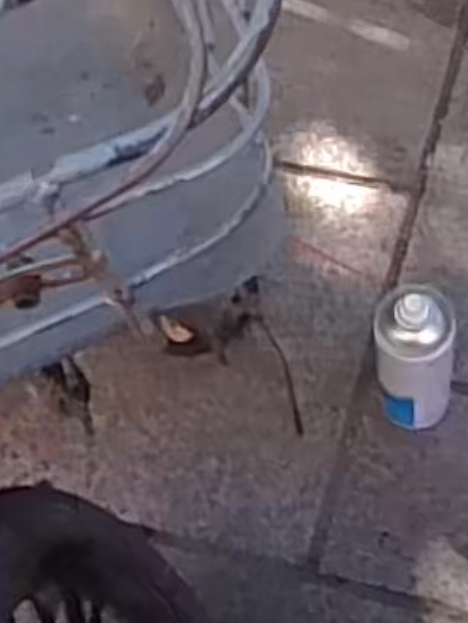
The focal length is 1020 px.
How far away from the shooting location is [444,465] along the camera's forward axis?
91.4cm

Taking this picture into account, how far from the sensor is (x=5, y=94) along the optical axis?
1.754 feet

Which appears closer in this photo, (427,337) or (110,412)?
(427,337)

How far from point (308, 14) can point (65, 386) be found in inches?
23.09

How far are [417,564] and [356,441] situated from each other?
0.125 metres

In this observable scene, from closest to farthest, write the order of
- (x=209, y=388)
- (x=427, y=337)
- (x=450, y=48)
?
(x=427, y=337) → (x=209, y=388) → (x=450, y=48)

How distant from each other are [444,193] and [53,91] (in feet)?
1.989

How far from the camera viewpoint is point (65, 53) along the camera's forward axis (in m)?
0.535

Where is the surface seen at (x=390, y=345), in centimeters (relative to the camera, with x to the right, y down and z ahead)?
(12.5, 2.7, 81.1)

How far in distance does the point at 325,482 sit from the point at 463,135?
0.416m

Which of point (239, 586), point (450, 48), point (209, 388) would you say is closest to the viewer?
point (239, 586)

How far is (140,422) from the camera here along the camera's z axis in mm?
978

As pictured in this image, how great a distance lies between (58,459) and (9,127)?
0.503 m

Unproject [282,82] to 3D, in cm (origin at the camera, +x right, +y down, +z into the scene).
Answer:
(5.5, -25.5, 113.8)

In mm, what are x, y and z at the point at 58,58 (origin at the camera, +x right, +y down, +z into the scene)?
(-89, -129, 534)

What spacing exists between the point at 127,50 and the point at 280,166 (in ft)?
1.898

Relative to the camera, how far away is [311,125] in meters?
1.119

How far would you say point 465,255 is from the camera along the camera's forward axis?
1011mm

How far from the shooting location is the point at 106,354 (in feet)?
3.339

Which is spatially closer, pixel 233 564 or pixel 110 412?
pixel 233 564

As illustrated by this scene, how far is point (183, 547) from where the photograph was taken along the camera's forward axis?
0.909 metres

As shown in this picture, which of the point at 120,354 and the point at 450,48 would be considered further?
the point at 450,48

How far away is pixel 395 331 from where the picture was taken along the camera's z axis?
804 millimetres
